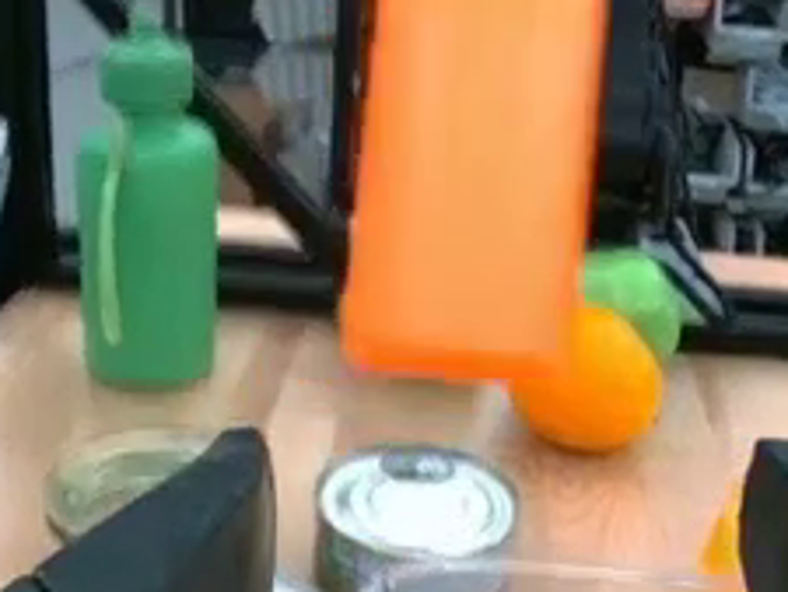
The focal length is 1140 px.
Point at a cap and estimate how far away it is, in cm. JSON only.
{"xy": [145, 64], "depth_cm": 55.0}
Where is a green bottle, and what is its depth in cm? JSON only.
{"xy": [152, 152], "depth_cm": 55.7}
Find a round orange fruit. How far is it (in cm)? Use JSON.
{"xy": [586, 404], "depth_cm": 55.0}
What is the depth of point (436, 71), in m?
0.323
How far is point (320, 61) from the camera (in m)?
2.785
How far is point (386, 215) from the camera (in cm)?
32.5
